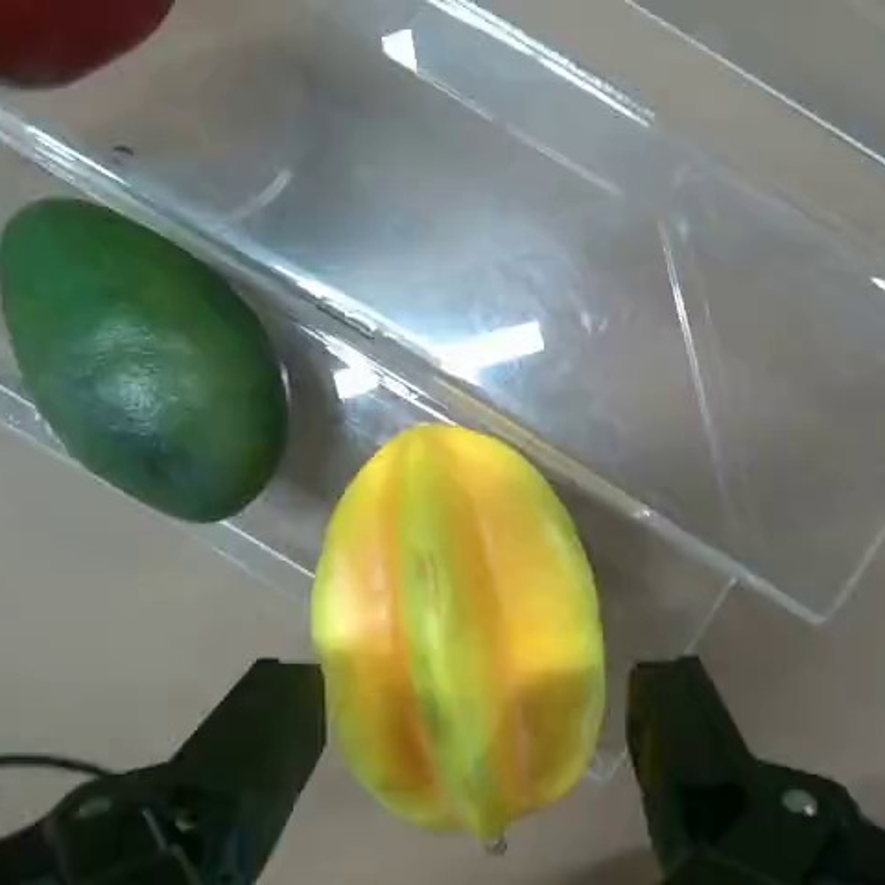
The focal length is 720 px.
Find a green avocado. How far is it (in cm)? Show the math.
Position in the image: (150, 369)
Endpoints: (74, 455), (196, 260)
Apparent size = √((196 - 74)² + (455 - 260)²) = 230 px
Real size ≈ 5.7 cm
Depth = focal length · real size / apparent size = 720 · 5.7 / 230 = 17.8 cm
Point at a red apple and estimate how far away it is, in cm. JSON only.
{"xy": [8, 41], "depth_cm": 11.9}
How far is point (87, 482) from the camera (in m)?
0.250
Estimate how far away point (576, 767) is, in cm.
18.3
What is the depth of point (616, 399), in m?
0.250
